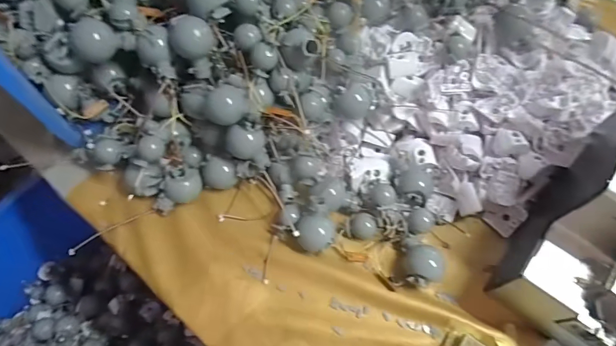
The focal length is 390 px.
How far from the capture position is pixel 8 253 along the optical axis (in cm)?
63.7

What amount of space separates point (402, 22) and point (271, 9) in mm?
148

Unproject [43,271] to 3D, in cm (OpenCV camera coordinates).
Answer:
(-46.4, 17.3, 68.4)

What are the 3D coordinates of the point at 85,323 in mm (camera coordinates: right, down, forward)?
(-372, 251, 652)

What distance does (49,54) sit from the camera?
0.35 metres

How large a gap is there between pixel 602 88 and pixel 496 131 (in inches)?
5.16

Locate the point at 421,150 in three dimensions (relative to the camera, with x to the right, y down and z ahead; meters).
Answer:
(0.118, -0.024, 0.406)

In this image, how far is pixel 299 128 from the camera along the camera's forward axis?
363 millimetres

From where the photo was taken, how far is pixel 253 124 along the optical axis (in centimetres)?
37.1

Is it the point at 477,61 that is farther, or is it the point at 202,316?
the point at 477,61

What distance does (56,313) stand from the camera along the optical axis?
658 mm

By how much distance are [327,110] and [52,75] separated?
10.41 inches

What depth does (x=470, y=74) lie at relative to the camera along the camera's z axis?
410 millimetres

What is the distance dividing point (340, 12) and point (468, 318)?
322 millimetres

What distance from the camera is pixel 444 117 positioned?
0.41 meters

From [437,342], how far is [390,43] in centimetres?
30.0

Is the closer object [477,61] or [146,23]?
[146,23]

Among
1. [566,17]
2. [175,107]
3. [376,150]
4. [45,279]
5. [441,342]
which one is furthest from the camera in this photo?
[45,279]

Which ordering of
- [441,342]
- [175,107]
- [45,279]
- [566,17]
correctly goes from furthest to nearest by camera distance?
1. [45,279]
2. [566,17]
3. [175,107]
4. [441,342]

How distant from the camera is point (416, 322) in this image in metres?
0.36

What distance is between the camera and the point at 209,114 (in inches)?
14.36

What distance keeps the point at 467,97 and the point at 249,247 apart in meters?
0.28

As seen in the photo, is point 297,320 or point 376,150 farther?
point 376,150
